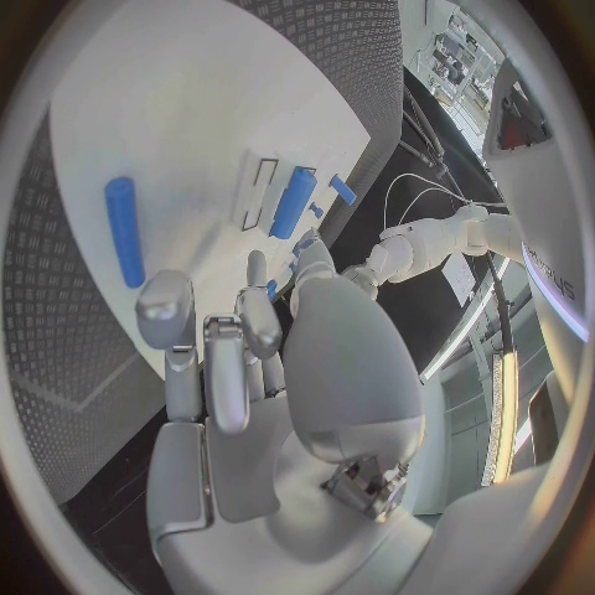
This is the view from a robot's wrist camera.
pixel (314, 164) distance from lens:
17 centimeters
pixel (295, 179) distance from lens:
13 centimeters
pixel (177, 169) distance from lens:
7 centimeters
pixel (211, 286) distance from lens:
17 centimeters
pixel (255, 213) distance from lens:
14 centimeters
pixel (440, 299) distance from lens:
84 centimeters
